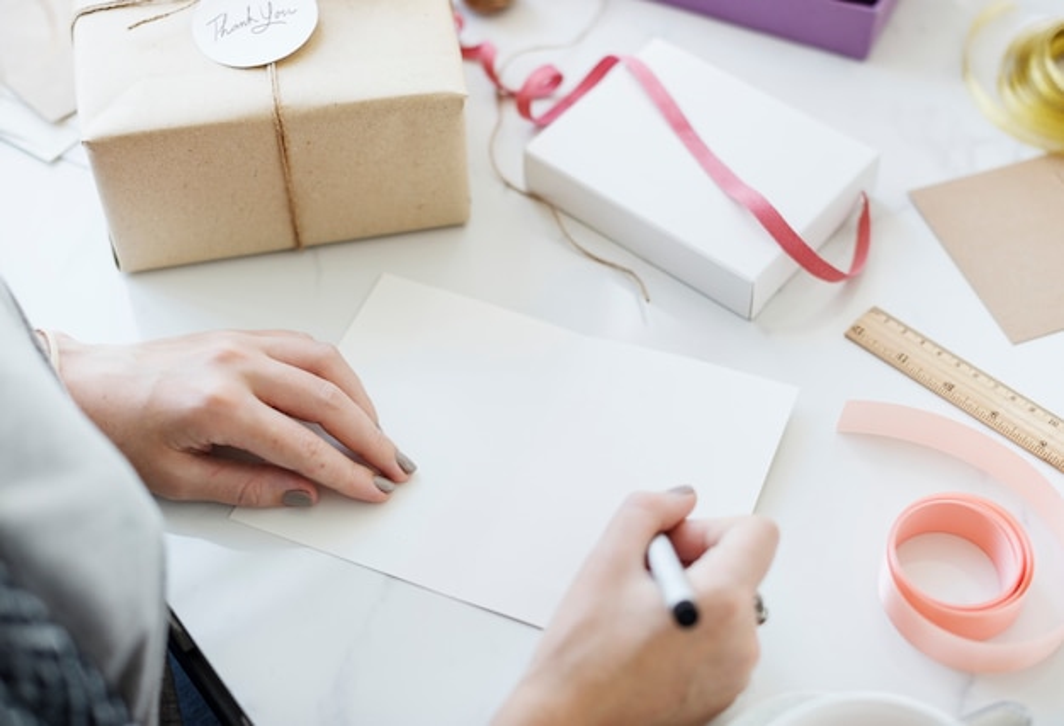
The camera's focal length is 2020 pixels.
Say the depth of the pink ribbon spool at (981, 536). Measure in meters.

approximately 0.755 m

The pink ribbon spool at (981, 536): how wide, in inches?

approximately 2.2 in

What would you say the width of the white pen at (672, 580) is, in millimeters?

approximately 10 mm

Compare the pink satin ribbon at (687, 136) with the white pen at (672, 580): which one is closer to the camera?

the white pen

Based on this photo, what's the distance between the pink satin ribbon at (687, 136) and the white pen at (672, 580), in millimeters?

approximately 237 mm

